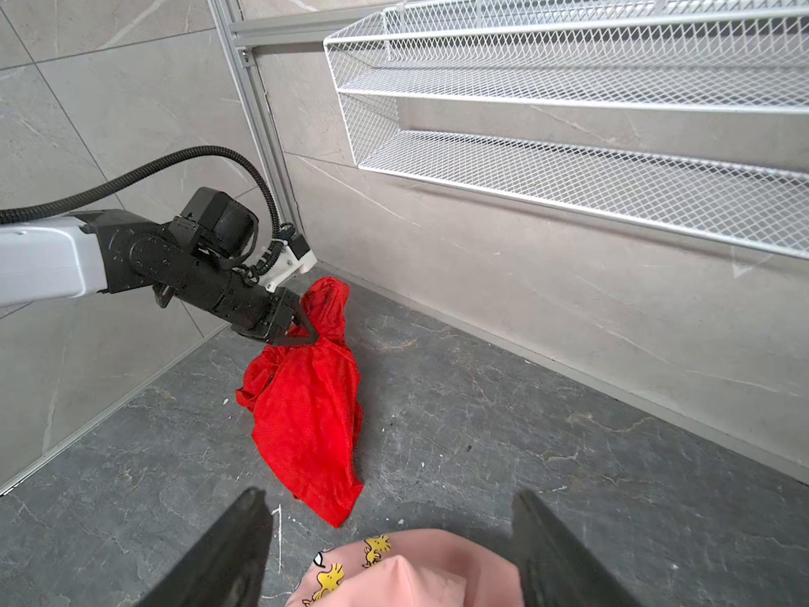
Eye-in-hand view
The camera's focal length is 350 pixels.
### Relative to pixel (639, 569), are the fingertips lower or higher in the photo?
In the photo, the fingertips appear higher than pixel (639, 569).

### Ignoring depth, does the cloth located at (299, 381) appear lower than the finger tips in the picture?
No.

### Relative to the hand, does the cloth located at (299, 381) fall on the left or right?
From what I can see, left.

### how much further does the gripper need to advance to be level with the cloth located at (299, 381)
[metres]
Something like 0.312 metres.

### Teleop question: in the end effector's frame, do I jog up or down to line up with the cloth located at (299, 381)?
The gripper should go down.

